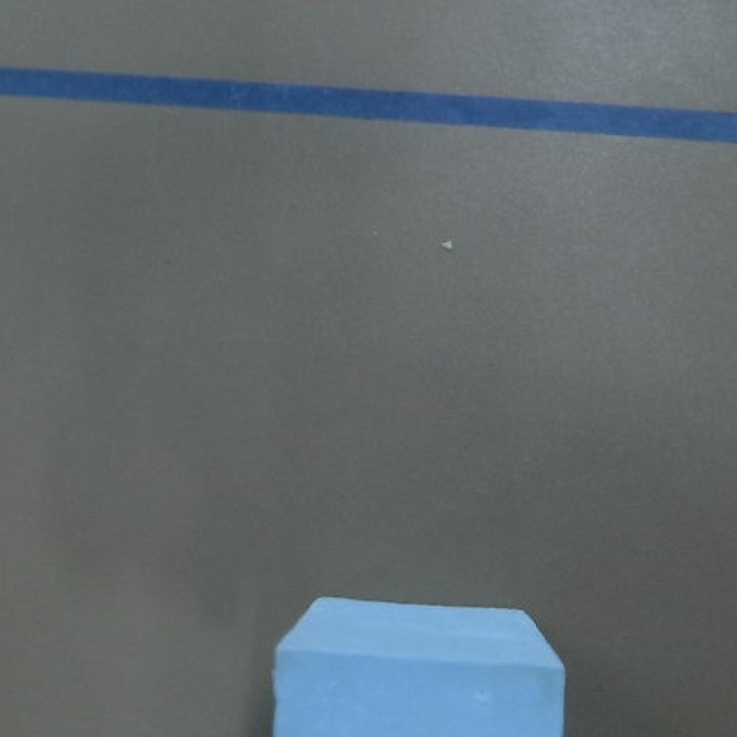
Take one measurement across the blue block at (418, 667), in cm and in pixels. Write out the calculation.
Physical span: about 5.8 cm
Opposite edges: (275, 667), (562, 667)
Apparent span = 562 - 275 = 287 px
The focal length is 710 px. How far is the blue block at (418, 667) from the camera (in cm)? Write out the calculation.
Distance = focal length * physical span / apparent span = 710 * 5.8 / 287 = 14.3 cm
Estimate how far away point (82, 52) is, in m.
0.233
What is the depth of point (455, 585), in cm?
20.3
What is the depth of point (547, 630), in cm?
20.0
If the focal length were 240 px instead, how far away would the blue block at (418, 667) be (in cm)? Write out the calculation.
Distance = focal length * physical span / apparent span = 240 * 5.8 / 287 = 4.9 cm
